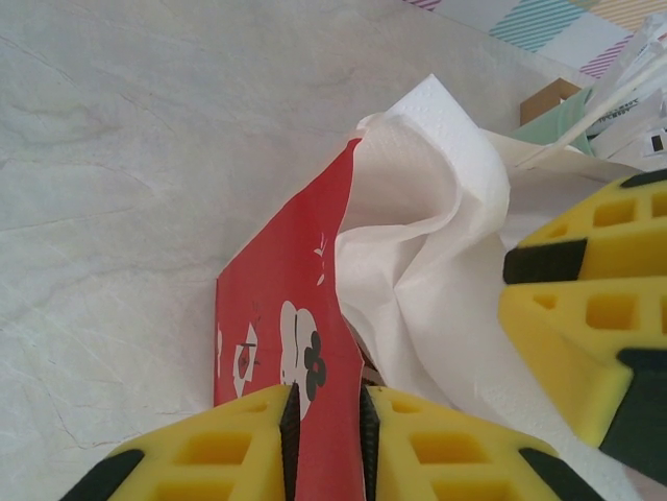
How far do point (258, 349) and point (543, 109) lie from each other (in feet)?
1.616

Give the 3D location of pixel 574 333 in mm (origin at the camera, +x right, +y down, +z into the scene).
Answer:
(54, 18, 88)

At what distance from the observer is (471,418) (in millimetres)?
73

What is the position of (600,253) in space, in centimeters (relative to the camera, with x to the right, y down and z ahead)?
(7.1, 0.0, 10.6)

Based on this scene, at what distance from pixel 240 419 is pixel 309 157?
13.38 inches

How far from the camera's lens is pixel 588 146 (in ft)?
1.020

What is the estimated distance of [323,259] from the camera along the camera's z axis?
4.41 inches

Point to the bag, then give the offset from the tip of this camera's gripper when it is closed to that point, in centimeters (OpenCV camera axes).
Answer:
(276, 313), offset (-2.0, -1.2, 6.0)

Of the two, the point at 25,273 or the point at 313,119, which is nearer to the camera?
the point at 25,273

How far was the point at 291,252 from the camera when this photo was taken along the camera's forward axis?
14.0 cm

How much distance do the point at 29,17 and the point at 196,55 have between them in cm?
12.5

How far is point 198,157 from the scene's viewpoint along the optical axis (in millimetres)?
348

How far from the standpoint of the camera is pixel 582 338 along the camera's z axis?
86 mm

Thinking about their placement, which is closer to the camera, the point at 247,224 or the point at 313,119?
the point at 247,224

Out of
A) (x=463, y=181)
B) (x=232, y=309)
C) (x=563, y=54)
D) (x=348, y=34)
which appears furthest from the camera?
(x=563, y=54)

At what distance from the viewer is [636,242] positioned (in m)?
0.100

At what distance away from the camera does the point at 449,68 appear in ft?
1.623

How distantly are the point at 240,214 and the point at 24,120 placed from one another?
0.172 meters
